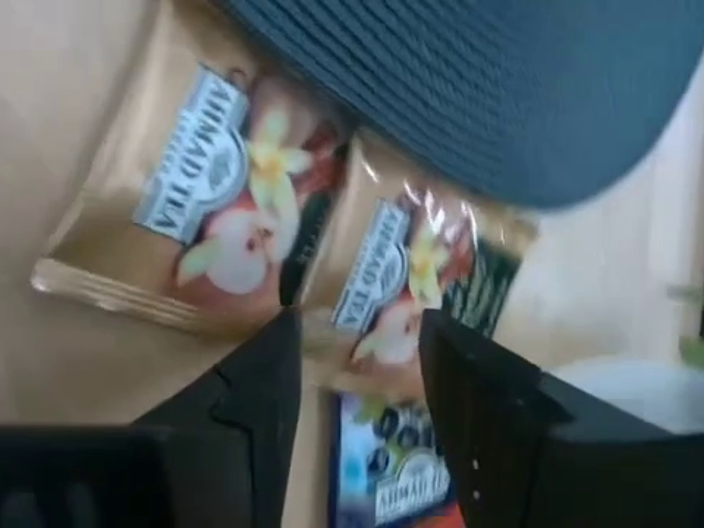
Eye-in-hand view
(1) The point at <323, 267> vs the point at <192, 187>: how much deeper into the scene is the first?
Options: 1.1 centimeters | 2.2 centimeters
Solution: 2.2 centimeters
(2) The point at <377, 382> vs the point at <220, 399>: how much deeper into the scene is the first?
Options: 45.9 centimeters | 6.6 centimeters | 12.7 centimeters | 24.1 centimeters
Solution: 6.6 centimeters
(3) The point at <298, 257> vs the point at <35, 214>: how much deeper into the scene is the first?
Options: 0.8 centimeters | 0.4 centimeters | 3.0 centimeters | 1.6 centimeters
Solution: 3.0 centimeters
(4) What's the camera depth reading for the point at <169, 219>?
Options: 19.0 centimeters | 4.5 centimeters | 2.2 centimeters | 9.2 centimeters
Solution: 9.2 centimeters
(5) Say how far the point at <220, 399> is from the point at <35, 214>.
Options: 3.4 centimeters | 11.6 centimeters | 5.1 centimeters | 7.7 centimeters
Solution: 5.1 centimeters
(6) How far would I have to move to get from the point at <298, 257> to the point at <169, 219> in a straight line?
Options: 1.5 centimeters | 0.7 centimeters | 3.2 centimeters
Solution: 3.2 centimeters
